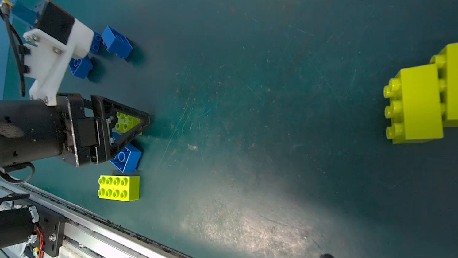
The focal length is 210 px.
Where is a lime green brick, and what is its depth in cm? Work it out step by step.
Location: (119, 188)
Edge pixels: (118, 199), (119, 176)
Span in the image = sqrt((119 - 118)^2 + (199 - 176)^2) = 23 px
Real span ≈ 3.0 cm
Depth = focal length * real span / span in the image = 210 * 3.0 / 23 = 27.4 cm
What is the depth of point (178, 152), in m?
0.269
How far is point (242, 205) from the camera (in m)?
0.226
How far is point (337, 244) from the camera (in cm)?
18.5
